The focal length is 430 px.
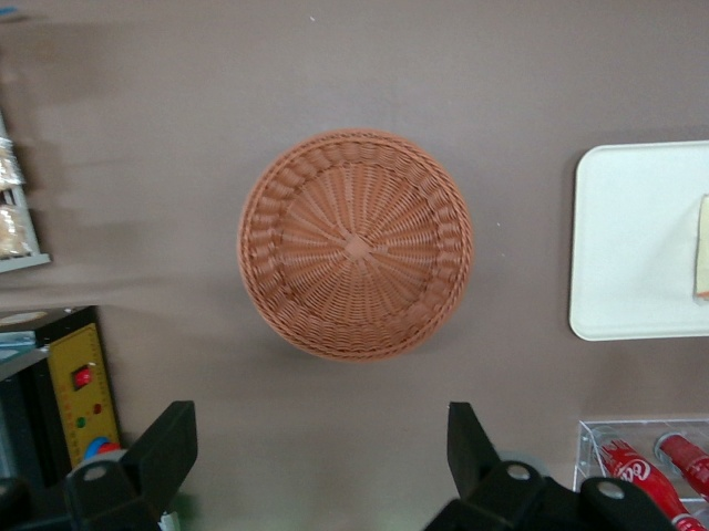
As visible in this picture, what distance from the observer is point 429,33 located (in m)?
0.541

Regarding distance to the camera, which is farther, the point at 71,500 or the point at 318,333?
the point at 318,333

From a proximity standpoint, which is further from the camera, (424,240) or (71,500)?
(424,240)

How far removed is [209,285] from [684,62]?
0.686 m

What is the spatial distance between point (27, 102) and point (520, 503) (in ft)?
2.368

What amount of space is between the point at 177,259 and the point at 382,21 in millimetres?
416

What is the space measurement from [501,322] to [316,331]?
26.1 centimetres

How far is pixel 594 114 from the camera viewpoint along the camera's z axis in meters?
0.555

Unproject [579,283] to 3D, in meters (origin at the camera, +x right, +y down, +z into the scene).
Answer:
(0.309, 0.017, 0.594)

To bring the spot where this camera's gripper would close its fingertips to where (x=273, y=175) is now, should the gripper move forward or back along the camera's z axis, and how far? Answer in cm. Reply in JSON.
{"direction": "forward", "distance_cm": 36.0}

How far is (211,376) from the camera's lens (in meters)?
0.630

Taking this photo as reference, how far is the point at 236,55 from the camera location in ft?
1.804

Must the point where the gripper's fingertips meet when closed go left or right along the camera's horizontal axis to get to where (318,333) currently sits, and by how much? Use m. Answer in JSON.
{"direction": "left", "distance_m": 0.041}

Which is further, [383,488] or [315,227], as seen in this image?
[383,488]

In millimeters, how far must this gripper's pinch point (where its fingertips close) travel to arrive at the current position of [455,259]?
414

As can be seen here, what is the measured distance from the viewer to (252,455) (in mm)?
652

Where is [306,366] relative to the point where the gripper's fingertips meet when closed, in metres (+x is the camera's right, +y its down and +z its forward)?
(-0.062, 0.087, 0.461)

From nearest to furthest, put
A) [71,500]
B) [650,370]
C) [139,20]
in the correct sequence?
[71,500] < [139,20] < [650,370]

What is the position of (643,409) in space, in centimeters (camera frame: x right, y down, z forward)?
(42.0, 20.4, 62.8)

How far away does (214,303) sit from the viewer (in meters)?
0.610

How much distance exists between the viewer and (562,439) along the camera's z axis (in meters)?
0.639

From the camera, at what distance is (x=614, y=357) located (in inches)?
24.20

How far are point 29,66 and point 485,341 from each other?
28.09 inches

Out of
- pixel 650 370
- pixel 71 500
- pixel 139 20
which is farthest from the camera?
pixel 650 370

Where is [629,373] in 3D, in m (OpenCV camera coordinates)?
(0.395, 0.148, 0.618)

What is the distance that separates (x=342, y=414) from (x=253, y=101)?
1.498ft

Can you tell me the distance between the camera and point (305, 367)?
0.625 meters
